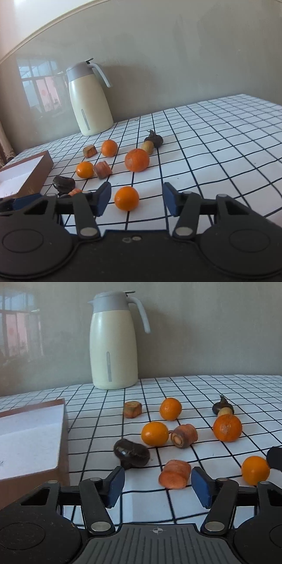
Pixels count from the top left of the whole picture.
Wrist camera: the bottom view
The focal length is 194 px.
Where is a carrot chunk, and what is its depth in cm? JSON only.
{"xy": [175, 473], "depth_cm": 17.9}
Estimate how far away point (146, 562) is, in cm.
4.5
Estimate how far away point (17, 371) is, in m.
0.531
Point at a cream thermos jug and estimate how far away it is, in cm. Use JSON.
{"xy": [114, 343], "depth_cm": 44.5}
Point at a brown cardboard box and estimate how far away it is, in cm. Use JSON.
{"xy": [29, 442], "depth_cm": 26.1}
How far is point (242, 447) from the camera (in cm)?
24.7
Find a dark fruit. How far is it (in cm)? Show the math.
Position in the image: (131, 454)
Opposite edges: (113, 449), (148, 462)
Size in the image = √((148 - 113)² + (462 - 449)²) = 37 px
Actual size ≈ 4.0 cm
Depth = focal length × actual size / size in the image = 194 × 4.0 / 37 = 21.0 cm
